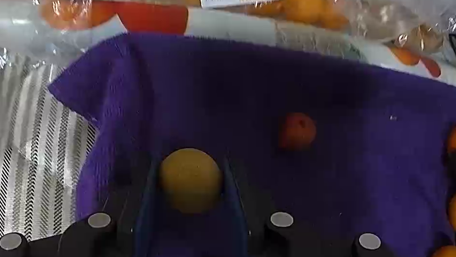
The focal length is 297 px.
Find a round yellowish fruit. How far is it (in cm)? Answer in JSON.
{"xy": [191, 185], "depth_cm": 11.3}
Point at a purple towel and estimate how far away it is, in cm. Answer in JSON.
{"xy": [361, 101], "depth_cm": 17.7}
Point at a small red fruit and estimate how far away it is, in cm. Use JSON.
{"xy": [297, 132], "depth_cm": 15.2}
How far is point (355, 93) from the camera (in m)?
0.17
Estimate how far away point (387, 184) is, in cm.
16.4
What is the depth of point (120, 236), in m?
0.07
